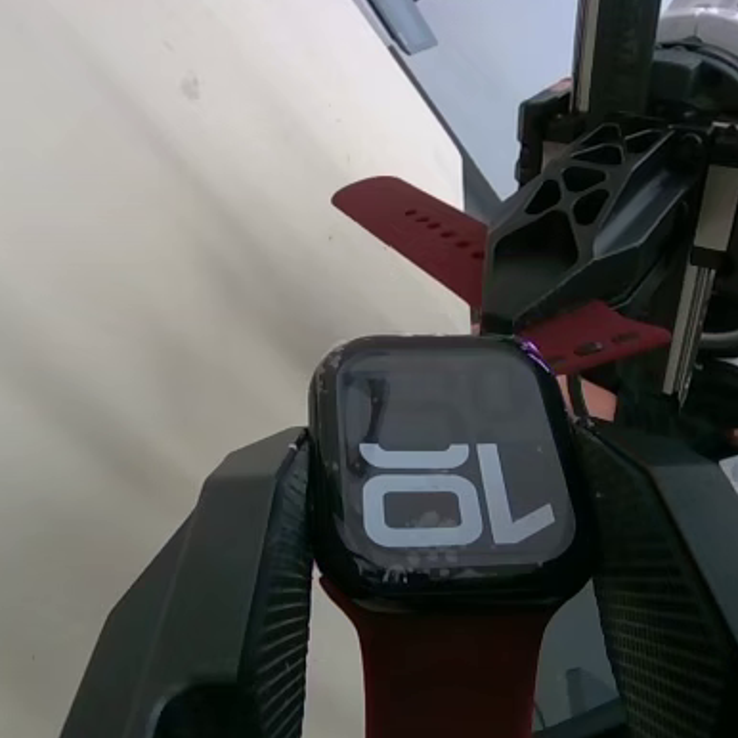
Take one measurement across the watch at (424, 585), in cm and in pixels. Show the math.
Actual span: about 2.9 cm
Edge pixels: (324, 585), (580, 585)
Apparent span = 580 - 324 = 256 px
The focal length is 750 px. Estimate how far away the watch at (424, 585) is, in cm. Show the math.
Depth = focal length * actual span / apparent span = 750 * 2.9 / 256 = 8.5 cm
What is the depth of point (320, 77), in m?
0.428
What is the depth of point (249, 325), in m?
0.242
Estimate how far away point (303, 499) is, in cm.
9.0
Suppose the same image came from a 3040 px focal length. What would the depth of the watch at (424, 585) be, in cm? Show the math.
Depth = focal length * actual span / apparent span = 3040 * 2.9 / 256 = 34.4 cm
